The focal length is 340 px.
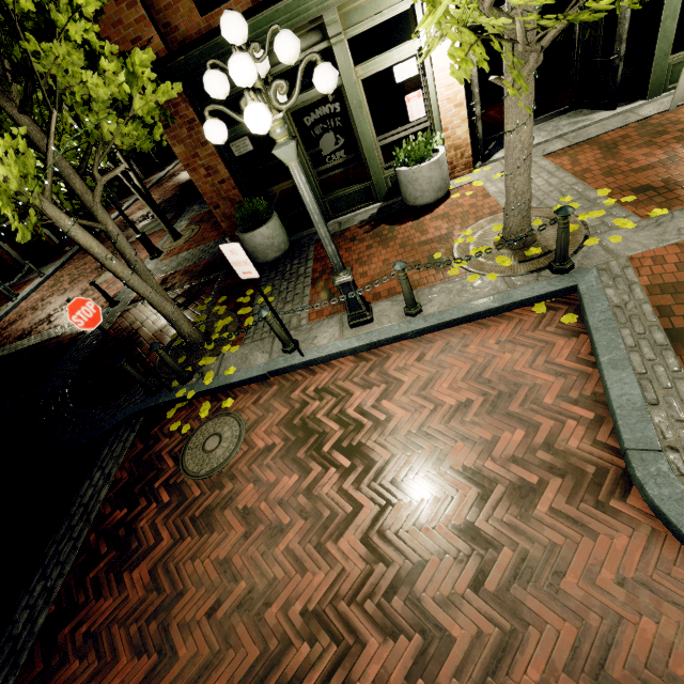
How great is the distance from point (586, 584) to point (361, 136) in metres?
7.70

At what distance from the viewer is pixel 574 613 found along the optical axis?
2408mm

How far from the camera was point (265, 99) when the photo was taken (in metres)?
3.36

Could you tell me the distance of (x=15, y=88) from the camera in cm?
428

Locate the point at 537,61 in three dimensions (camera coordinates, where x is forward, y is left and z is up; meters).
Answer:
(3.34, -1.90, 2.74)

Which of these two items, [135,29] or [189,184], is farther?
[189,184]

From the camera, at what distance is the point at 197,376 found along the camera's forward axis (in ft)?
19.3

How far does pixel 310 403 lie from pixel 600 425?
3218 millimetres

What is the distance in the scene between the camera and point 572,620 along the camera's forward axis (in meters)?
2.39

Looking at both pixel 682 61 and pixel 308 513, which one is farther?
pixel 682 61

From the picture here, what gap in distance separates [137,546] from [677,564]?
5.17 metres

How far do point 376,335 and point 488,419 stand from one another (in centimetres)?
193

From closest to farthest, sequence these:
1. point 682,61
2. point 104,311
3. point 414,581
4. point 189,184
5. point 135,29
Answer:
point 414,581
point 135,29
point 682,61
point 104,311
point 189,184

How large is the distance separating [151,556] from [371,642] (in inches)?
108

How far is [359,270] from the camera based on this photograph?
640 centimetres

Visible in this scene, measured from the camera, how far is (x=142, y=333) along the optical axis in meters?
7.89

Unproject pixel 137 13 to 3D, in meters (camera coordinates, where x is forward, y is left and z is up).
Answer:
(5.66, 3.39, 5.44)

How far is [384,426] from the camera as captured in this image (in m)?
4.02

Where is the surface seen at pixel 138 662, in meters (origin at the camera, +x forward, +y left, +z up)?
(3.21, 1.91, -3.01)

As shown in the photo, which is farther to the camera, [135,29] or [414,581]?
[135,29]

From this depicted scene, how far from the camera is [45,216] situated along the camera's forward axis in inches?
167

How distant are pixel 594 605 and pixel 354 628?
179 centimetres

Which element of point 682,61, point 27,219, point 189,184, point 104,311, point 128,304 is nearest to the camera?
point 27,219
